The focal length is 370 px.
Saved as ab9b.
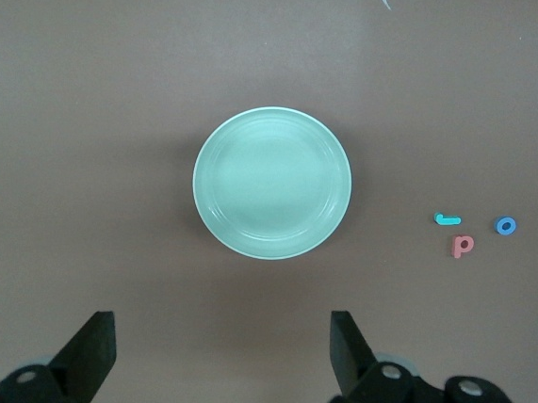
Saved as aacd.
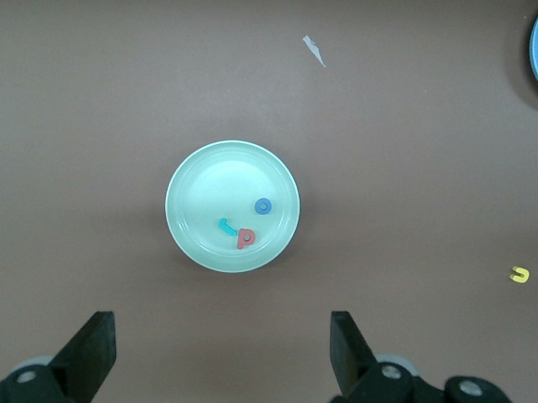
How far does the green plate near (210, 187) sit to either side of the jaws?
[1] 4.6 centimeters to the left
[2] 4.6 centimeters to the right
1
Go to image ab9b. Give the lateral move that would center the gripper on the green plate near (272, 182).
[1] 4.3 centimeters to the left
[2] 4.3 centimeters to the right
2
